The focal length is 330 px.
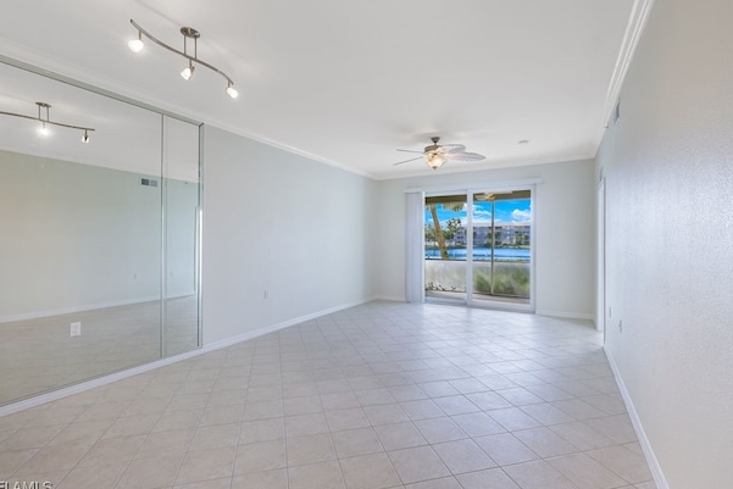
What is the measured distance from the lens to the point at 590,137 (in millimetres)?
4770

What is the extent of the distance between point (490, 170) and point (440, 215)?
139 cm

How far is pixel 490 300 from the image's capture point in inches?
268

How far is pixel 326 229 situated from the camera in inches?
240

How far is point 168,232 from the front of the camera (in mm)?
3780

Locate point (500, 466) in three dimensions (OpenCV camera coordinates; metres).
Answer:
(0.79, 1.31, 2.00)

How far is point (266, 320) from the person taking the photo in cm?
480

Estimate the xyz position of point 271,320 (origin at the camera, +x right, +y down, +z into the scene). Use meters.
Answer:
(-1.41, 1.11, 4.89)

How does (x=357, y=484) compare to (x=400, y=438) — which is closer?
(x=357, y=484)

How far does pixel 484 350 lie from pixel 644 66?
10.3 feet

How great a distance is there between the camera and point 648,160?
81.9 inches

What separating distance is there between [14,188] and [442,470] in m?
4.34

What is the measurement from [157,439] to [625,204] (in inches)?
155

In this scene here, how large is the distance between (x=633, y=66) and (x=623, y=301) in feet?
5.97

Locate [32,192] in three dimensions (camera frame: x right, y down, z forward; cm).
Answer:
(-334, -52, 324)

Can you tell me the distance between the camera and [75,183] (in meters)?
3.49

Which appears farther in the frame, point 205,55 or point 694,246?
point 205,55

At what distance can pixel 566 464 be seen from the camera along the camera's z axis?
6.64ft

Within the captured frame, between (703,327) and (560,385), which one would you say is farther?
(560,385)

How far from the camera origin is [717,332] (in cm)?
120

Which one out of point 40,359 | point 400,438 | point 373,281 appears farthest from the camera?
point 373,281

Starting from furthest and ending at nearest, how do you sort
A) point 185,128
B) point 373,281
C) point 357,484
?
point 373,281 → point 185,128 → point 357,484

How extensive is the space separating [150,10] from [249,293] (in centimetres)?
326
